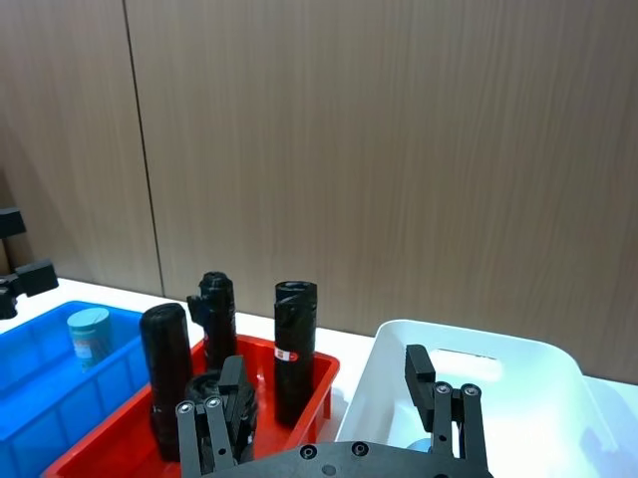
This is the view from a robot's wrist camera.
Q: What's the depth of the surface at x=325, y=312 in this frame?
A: 64.6 centimetres
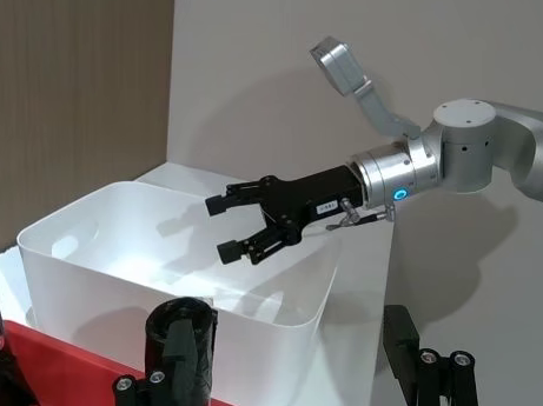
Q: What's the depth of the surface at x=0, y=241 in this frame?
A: 60.5 centimetres
